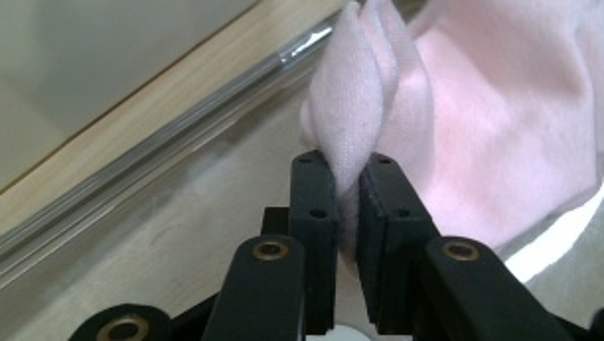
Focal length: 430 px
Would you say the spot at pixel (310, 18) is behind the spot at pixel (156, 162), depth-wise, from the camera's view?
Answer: Yes.
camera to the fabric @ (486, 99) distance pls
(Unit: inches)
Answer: Roughly 5.2in.
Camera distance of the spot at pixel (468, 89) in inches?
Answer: Roughly 5.3in.
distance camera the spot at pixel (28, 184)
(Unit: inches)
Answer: Roughly 5.9in.
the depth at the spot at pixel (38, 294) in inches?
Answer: Roughly 5.5in.
